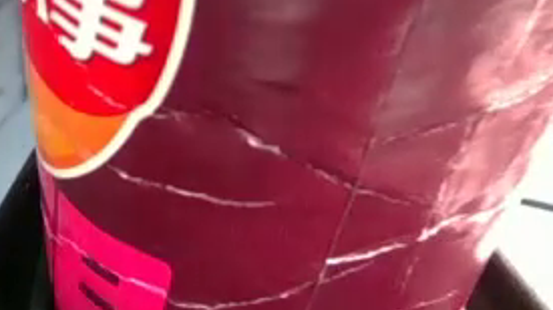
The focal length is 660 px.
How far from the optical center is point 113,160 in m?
0.057

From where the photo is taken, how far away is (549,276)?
0.305m

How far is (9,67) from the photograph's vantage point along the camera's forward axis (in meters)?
0.298

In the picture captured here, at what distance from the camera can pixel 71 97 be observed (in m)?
0.056

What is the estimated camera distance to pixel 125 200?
0.059 meters

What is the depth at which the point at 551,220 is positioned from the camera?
0.339 meters

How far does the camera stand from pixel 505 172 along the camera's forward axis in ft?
0.208
